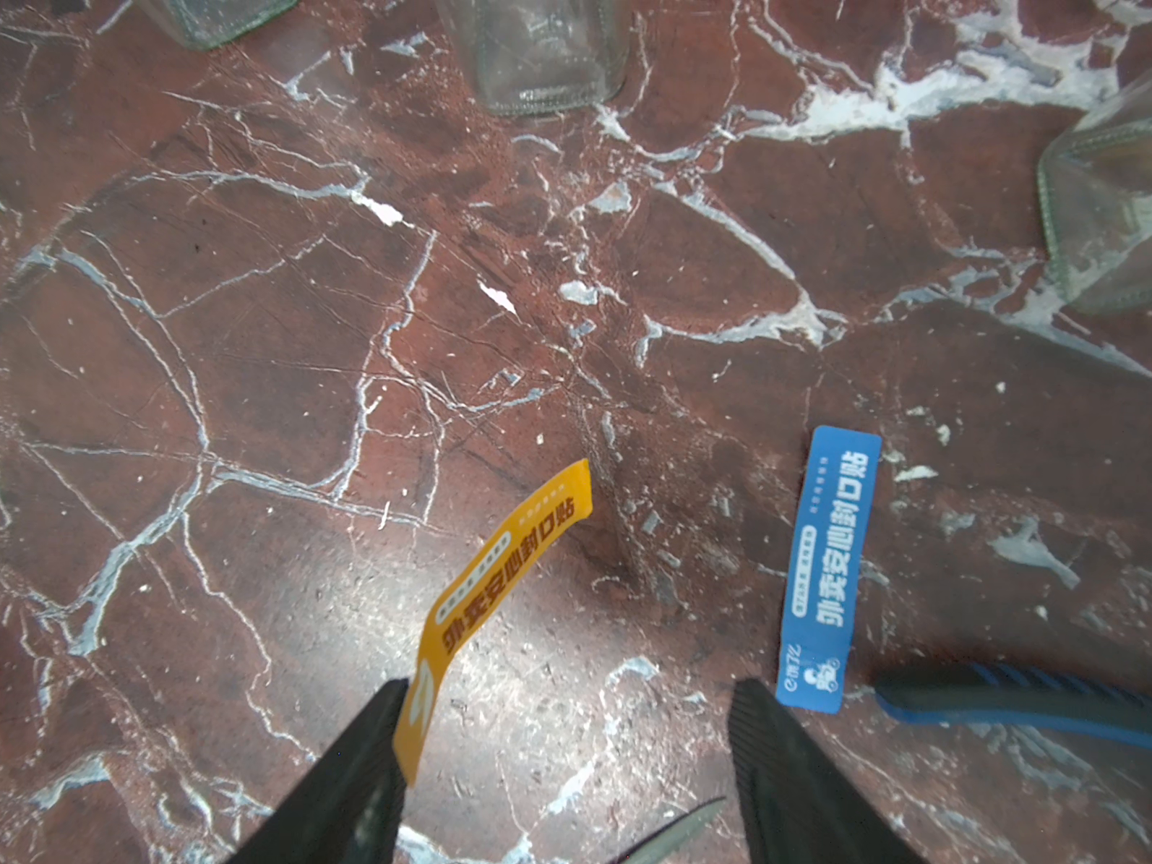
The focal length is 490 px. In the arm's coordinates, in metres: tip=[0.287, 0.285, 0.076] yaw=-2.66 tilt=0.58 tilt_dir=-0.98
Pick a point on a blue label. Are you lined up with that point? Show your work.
Blue label: at (829, 570)
Going straight down, the gripper lands at: (584, 618)
Error right in the image ≈ 0.076 m
Error up in the image ≈ 0.017 m
Image right, in the arm's axes = (cos(yaw), sin(yaw)) = (cos(-2.66), sin(-2.66)) = (-0.886, -0.463)
Image up, in the arm's axes = (-sin(yaw), cos(yaw)) = (0.463, -0.886)
Move = error right × image right + error up × image up = 0.076 × (-0.886, -0.463) + 0.017 × (0.463, -0.886) = (-0.059, -0.050) m
Target = tip + move = (0.287, 0.285) + (-0.059, -0.050) = (0.228, 0.235) m
Length of the move = √((-0.059)² + (-0.050)²) = 0.077 m
Lined up (within 0.02 m)? 0.077 ≥ 0.02, so no
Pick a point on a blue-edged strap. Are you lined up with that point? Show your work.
Blue-edged strap: at (1089, 720)
Going straight down, the gripper lands at: (584, 618)
Error right in the image ≈ 0.132 m
Error up in the image ≈ -0.015 m
Image right, in the arm's axes = (cos(yaw), sin(yaw)) = (cos(-2.66), sin(-2.66)) = (-0.886, -0.463)
Image up, in the arm's axes = (-sin(yaw), cos(yaw)) = (0.463, -0.886)
Move = error right × image right + error up × image up = 0.132 × (-0.886, -0.463) + (-0.015) × (0.463, -0.886) = (-0.124, -0.048) m
Target = tip + move = (0.287, 0.285) + (-0.124, -0.048) = (0.163, 0.237) m
Length of the move = √((-0.124)² + (-0.048)²) = 0.133 m
Lined up (within 0.02 m)? 0.133 ≥ 0.02, so no
